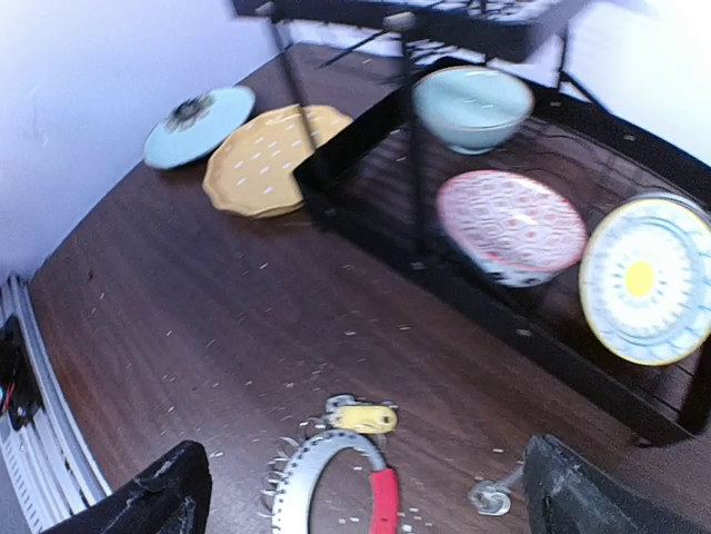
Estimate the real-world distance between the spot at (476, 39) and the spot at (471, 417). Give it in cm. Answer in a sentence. The estimated distance from the spot at (471, 417) to the spot at (476, 39) is 25.7 centimetres.
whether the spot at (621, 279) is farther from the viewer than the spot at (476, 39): Yep.
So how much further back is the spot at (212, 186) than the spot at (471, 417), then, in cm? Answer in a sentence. How much farther the spot at (212, 186) is than the spot at (471, 417) from the camera: 17.0 centimetres.
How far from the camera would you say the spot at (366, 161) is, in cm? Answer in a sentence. The distance from the camera to the spot at (366, 161) comes out to 41.5 centimetres.
